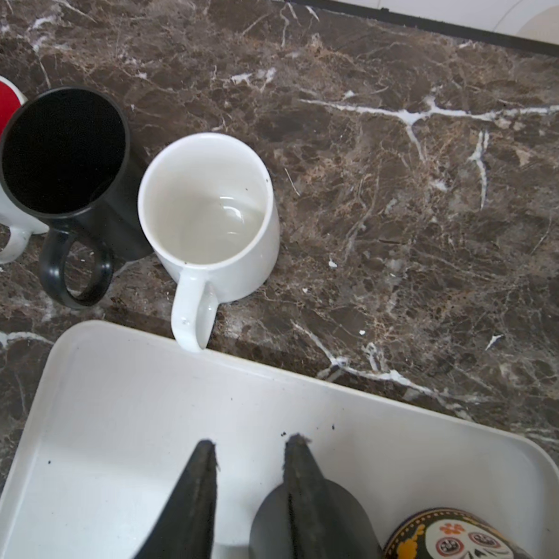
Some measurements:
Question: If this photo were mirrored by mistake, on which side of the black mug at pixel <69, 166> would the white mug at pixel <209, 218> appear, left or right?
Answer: left

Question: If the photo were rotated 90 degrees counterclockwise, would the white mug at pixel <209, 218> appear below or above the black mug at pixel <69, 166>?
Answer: above

